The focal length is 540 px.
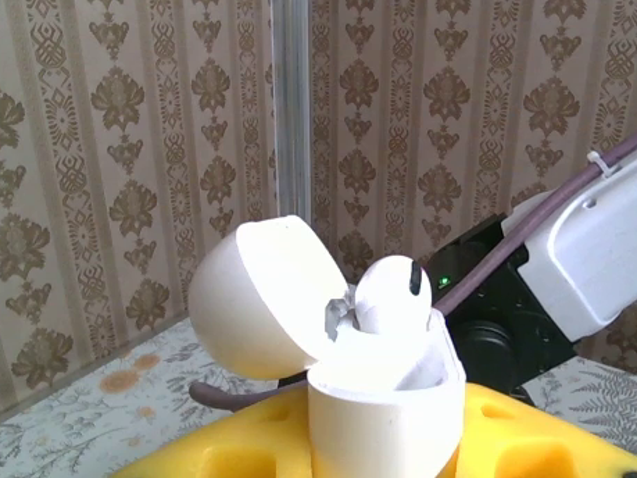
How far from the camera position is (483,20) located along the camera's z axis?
25.65 inches

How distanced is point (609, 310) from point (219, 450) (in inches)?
8.66

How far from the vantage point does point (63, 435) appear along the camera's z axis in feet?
1.854

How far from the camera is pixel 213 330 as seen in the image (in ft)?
0.229

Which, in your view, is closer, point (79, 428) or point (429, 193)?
point (79, 428)

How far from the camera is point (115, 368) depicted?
0.662 meters

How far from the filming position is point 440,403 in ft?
0.217

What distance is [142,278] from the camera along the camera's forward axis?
73.6 centimetres

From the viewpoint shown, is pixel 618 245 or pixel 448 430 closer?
pixel 448 430

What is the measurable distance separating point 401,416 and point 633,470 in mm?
29

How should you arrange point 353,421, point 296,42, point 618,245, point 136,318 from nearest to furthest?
point 353,421
point 618,245
point 136,318
point 296,42

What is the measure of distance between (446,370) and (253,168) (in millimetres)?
801

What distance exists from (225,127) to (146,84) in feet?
0.474

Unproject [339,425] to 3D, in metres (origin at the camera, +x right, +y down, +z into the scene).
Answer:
(0.003, 0.023, 0.067)

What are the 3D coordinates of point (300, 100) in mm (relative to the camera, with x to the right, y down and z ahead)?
(-27, -217, 848)

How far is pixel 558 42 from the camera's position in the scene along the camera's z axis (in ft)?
1.990

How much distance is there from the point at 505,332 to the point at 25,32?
0.541 m

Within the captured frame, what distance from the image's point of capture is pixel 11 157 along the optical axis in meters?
0.569

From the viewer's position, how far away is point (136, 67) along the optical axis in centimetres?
65.3

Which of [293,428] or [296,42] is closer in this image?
[293,428]

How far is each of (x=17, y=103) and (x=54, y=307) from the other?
0.230 meters

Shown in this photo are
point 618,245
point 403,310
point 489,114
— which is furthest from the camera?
point 489,114

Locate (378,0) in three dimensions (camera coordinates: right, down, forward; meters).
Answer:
(0.083, -0.329, 0.729)
